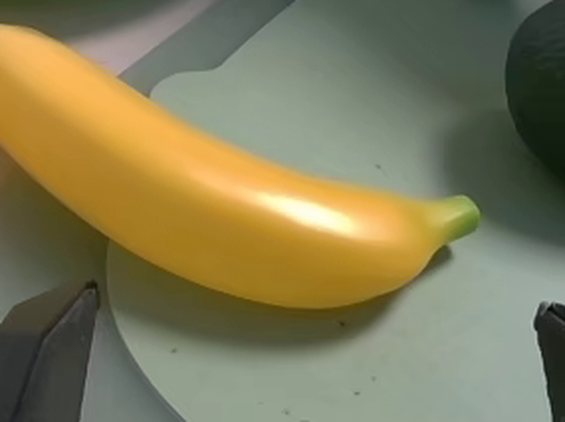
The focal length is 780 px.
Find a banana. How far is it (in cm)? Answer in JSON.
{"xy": [217, 185], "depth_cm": 18.4}
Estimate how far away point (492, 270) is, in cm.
21.9
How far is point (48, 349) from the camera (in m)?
0.10
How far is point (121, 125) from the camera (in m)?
0.19
